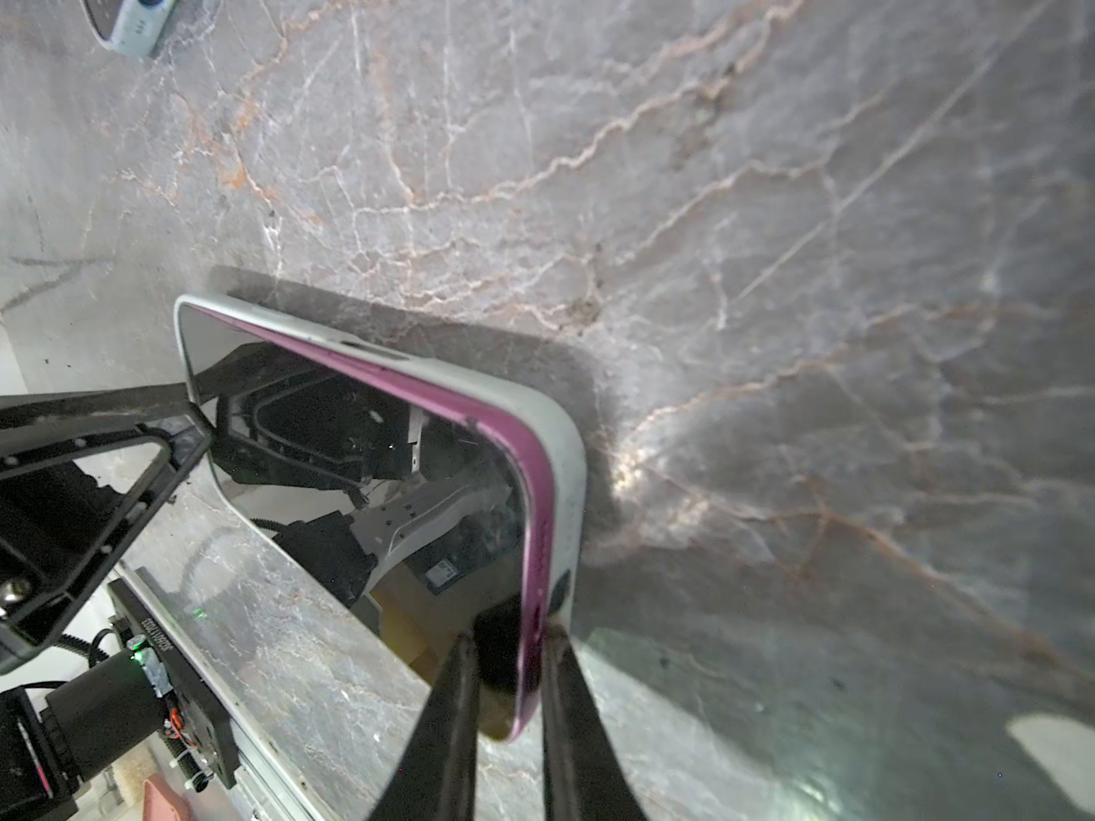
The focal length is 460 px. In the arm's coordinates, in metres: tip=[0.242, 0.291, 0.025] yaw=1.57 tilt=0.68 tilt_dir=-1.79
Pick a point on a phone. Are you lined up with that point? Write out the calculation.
Phone: pixel (406, 468)
Spot straight below the gripper: (502, 658)
Error right in the image ≈ -0.025 m
Error up in the image ≈ 0.033 m
Image right, in the arm's axes = (cos(yaw), sin(yaw)) = (cos(1.57), sin(1.57)) = (0.001, 1.000)
Image up, in the arm's axes = (-sin(yaw), cos(yaw)) = (-1.000, 0.001)
Move = error right * image right + error up * image up = -0.025 * (0.001, 1.000) + 0.033 * (-1.000, 0.001) = (-0.033, -0.025) m
Target = tip + move = (0.242, 0.291) + (-0.033, -0.025) = (0.209, 0.266) m
Length of the move = sqrt((-0.033)^2 + (-0.025)^2) = 0.041 m
Lined up (within 0.02 m)? 0.041 >= 0.02, so no
